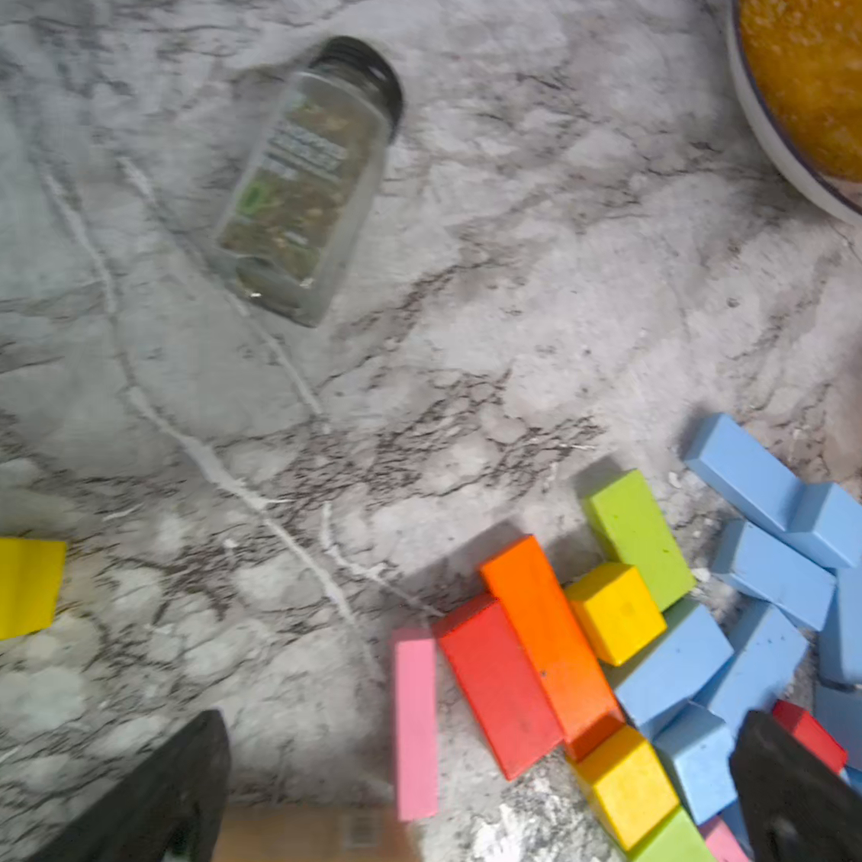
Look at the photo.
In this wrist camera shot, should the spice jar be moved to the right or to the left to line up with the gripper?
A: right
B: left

A: right

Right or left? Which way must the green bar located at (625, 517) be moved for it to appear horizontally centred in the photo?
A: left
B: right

A: left

